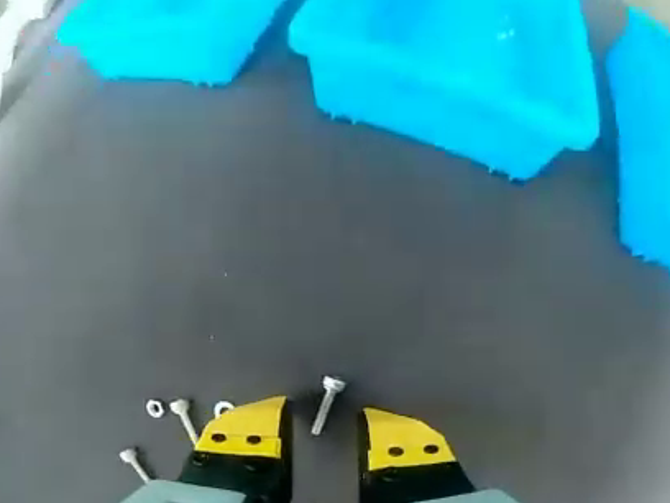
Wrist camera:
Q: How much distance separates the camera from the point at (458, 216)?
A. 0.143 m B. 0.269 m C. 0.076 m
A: A. 0.143 m
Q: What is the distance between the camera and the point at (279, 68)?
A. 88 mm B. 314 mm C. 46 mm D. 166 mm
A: D. 166 mm
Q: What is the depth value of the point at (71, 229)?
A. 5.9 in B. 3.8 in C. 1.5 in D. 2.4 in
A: A. 5.9 in
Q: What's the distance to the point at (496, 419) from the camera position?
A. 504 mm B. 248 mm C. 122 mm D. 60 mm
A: C. 122 mm
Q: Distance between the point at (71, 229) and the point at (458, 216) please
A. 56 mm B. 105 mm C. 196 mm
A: C. 196 mm
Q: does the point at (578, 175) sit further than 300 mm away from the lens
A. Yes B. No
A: B. No
